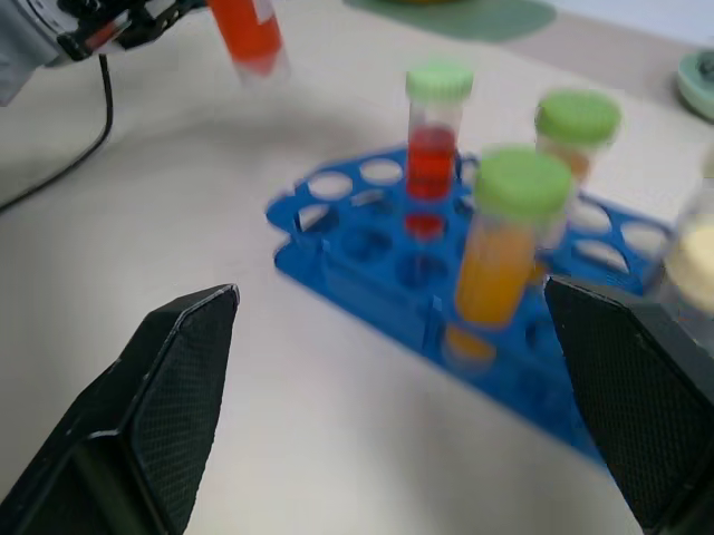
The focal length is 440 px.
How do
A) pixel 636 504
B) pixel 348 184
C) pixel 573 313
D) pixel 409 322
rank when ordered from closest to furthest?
1. pixel 636 504
2. pixel 573 313
3. pixel 409 322
4. pixel 348 184

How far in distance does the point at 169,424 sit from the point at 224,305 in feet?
0.10

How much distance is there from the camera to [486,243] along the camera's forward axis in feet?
0.56

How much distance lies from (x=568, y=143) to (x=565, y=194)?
5.7 centimetres

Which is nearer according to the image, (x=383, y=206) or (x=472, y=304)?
(x=472, y=304)

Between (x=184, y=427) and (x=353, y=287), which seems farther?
(x=353, y=287)

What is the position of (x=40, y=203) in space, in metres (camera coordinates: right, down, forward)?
(-0.244, -0.048, 0.339)

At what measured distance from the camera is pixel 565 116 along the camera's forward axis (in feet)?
0.62

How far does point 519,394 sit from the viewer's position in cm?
21.4

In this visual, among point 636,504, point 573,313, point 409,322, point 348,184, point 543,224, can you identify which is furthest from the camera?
point 348,184

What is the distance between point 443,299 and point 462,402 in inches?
2.16

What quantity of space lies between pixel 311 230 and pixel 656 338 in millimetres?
212

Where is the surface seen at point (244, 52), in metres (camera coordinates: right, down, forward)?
(-0.056, -0.110, 0.226)

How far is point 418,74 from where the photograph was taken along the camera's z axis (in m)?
0.22

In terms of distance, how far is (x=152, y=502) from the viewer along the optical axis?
0.200 feet

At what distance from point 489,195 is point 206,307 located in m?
0.11

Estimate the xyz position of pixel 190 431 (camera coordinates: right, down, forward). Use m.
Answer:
(-0.027, 0.028, 0.072)

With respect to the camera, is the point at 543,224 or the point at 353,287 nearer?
the point at 543,224

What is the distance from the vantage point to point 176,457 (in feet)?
0.22

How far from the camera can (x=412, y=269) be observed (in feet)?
0.77

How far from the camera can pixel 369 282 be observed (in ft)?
0.75

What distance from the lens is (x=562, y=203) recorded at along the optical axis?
0.495 feet

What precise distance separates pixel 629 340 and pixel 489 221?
0.314 feet
